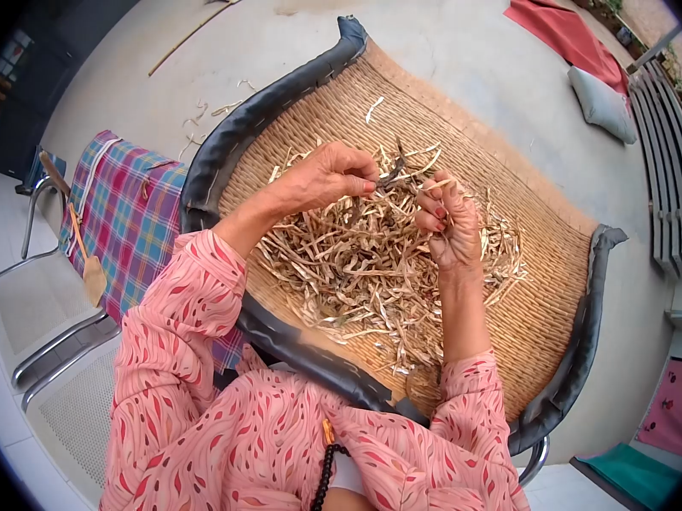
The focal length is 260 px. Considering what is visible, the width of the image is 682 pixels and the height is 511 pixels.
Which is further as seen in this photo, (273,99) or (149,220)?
(149,220)

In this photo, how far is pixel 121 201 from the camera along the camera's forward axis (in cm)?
54.7

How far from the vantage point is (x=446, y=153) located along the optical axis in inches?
16.97

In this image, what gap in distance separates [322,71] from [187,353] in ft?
1.43

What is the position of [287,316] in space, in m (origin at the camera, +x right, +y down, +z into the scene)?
(-0.082, 0.092, 0.388)

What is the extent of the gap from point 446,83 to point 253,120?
40.87 inches

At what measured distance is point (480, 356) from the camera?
280mm

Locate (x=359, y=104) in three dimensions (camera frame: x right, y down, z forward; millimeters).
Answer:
(34, -282, 431)

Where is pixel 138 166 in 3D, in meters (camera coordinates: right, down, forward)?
(-0.562, -0.243, 0.534)

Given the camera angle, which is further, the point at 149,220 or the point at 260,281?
the point at 149,220

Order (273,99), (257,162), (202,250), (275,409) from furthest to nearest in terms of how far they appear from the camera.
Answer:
1. (257,162)
2. (273,99)
3. (275,409)
4. (202,250)

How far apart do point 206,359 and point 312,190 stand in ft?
0.71

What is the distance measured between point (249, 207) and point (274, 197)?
0.03 meters

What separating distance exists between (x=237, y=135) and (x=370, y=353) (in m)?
0.39

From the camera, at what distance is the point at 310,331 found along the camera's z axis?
0.39 m

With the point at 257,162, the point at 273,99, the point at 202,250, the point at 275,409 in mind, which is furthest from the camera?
the point at 257,162

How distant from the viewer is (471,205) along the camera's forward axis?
0.29 m

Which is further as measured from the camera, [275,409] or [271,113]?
[271,113]

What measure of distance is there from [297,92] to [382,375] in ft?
1.55

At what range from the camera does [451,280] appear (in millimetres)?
296

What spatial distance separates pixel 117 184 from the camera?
21.30 inches

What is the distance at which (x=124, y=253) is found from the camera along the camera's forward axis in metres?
0.54

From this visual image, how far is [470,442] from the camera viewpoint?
0.20 metres
